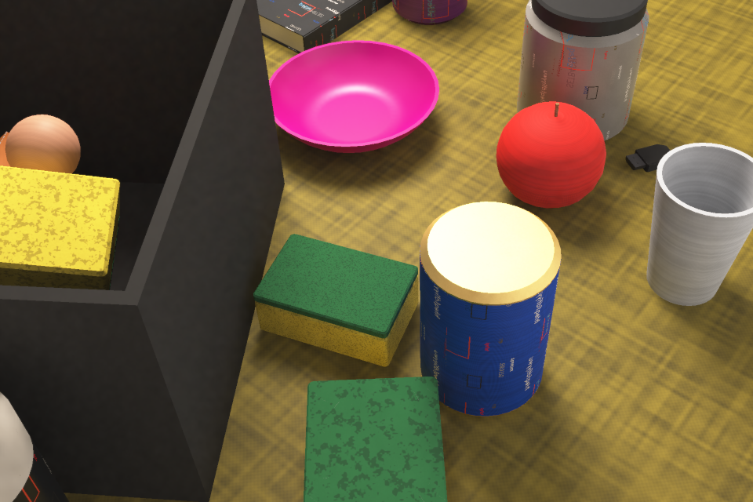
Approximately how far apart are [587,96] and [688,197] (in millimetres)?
117

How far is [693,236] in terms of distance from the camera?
0.526m

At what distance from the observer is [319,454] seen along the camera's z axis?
47.7cm

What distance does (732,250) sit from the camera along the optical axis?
536 millimetres

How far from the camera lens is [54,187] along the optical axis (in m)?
0.465

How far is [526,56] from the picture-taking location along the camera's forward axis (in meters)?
0.661

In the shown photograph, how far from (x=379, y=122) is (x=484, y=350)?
28.7cm

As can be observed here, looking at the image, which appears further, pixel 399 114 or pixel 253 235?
pixel 399 114

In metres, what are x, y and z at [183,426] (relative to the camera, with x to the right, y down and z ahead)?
(-0.095, 0.086, 0.443)

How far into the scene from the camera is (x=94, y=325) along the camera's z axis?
38.6 cm

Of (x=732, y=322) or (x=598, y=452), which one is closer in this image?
(x=598, y=452)

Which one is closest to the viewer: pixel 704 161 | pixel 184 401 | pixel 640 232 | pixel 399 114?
pixel 184 401

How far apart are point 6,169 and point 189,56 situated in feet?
0.541

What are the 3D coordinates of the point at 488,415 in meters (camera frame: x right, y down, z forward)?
(0.065, 0.095, 0.521)

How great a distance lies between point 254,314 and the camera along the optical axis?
58.7 centimetres

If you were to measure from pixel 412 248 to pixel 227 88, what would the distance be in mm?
185

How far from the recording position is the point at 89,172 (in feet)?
2.209
